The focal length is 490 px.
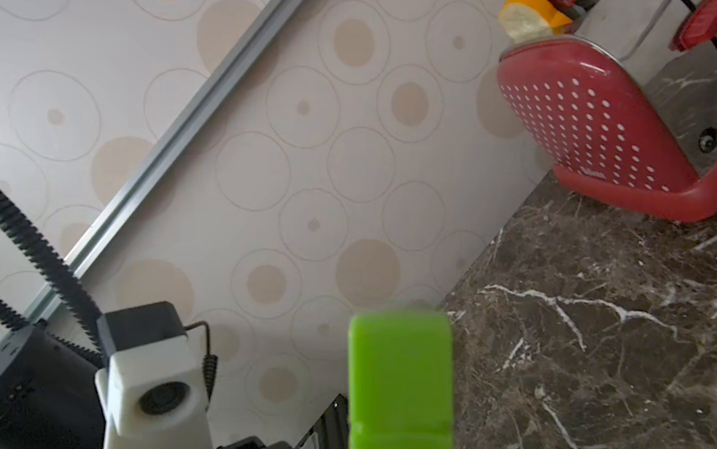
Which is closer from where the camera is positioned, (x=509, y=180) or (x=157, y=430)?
(x=157, y=430)

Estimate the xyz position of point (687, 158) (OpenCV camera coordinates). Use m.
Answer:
(0.275, -0.051, 0.392)

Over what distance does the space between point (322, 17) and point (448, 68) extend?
0.193 metres

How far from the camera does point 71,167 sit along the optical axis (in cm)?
70.3

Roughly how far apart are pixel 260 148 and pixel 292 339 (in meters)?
0.275

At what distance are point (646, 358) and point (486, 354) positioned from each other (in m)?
0.203

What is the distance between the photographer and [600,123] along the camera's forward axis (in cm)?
42.5

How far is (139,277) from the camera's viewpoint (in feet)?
2.397

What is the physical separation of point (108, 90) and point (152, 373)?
59.4 centimetres

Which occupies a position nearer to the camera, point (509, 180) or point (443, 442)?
point (443, 442)

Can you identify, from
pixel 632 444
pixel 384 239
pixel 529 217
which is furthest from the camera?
pixel 384 239

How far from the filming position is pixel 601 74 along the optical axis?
1.270ft

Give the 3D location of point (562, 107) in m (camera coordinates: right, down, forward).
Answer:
(0.196, -0.103, 0.466)

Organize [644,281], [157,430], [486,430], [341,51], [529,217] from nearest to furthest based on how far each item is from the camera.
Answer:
[157,430] → [644,281] → [486,430] → [529,217] → [341,51]

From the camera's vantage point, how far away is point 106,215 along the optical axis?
0.693 m

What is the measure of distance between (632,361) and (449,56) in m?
0.508

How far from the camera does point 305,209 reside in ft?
2.465

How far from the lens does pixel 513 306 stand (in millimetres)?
568

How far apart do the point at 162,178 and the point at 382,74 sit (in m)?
0.338

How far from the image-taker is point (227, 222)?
2.417ft

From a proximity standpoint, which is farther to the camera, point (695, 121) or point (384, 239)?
point (384, 239)

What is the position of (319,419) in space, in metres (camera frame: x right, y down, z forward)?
(-0.064, 0.305, 0.800)

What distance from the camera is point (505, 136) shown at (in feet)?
2.557
